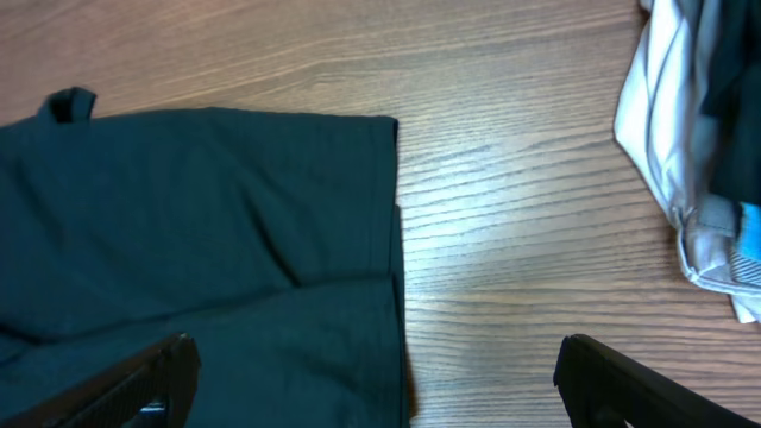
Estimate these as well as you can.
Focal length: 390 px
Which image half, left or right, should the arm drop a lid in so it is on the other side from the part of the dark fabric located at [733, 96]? Left.
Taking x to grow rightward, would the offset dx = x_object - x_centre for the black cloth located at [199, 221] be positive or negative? Negative.
